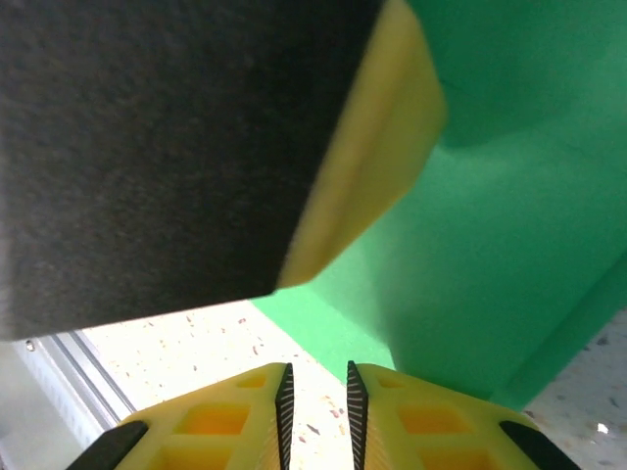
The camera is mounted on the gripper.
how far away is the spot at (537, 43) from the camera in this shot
6.8 cm
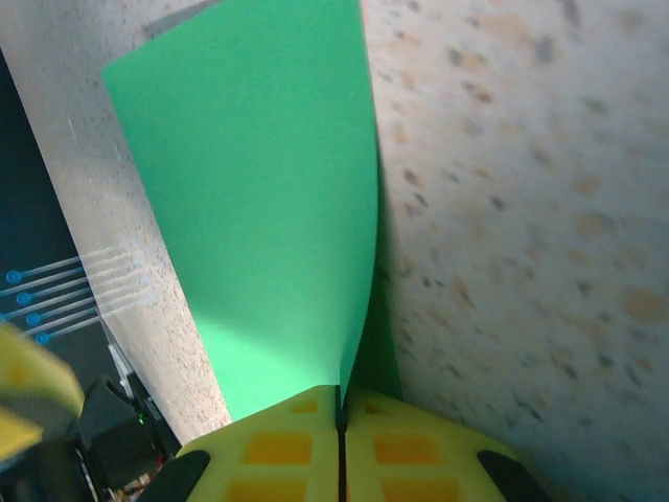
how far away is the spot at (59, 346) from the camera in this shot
66.1 cm
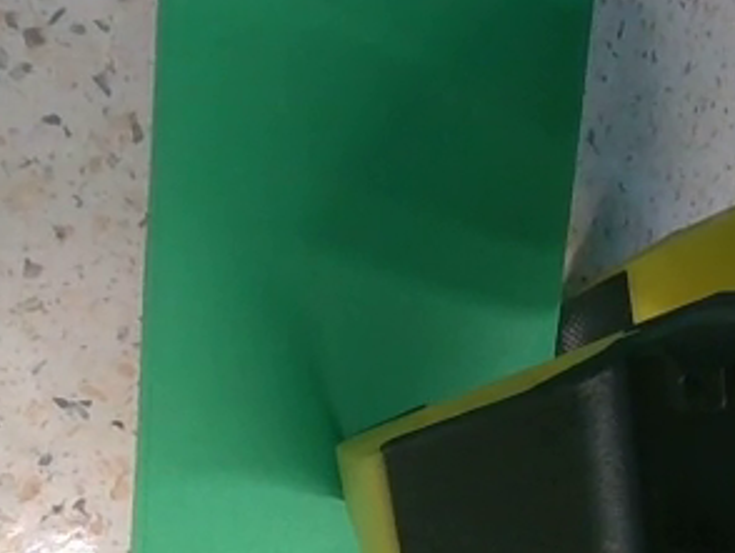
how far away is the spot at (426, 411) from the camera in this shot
16.0 cm
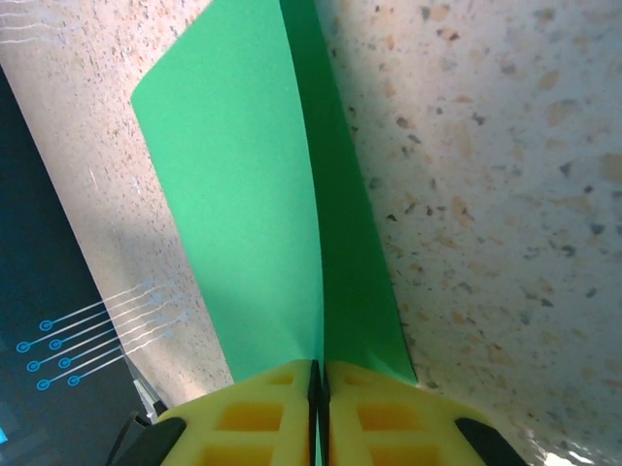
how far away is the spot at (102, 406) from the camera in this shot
67.6 cm
